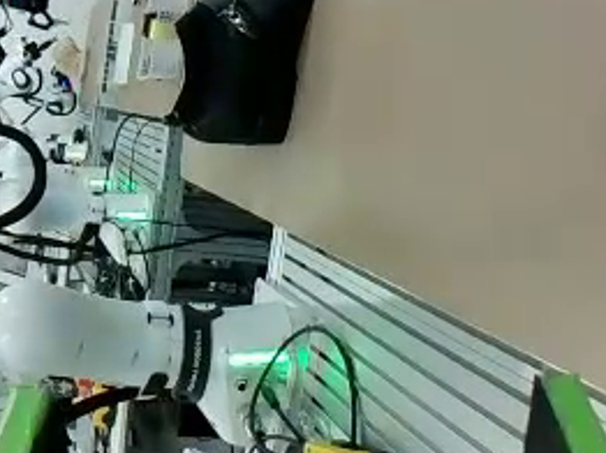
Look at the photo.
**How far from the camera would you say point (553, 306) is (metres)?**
It's about 0.397 m away.

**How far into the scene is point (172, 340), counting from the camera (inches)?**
Somewhere near 40.4 in.

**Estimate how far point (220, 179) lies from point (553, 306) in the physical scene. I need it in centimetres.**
That's roughly 65.5 cm.

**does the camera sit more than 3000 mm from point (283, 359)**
No.

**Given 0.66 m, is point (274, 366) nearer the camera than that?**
No.

